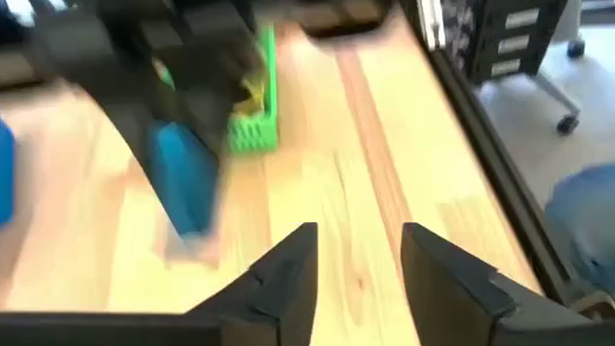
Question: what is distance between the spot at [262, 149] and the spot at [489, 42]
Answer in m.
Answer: 0.386 m

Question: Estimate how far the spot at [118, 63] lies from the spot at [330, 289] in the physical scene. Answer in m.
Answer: 0.218 m

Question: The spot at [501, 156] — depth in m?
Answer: 0.324 m

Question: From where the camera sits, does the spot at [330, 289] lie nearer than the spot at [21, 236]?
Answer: Yes

